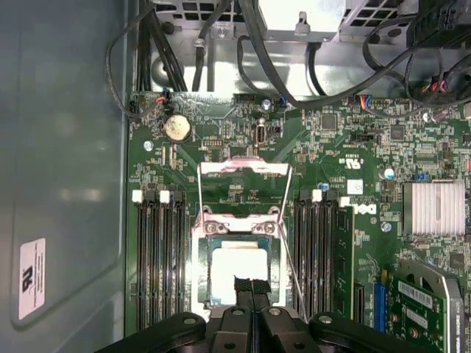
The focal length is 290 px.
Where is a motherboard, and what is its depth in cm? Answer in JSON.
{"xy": [236, 176], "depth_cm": 23.7}
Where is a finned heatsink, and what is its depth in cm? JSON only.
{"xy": [434, 205], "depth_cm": 23.4}
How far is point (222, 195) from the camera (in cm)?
23.7
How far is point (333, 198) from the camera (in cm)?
22.0
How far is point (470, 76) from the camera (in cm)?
24.8
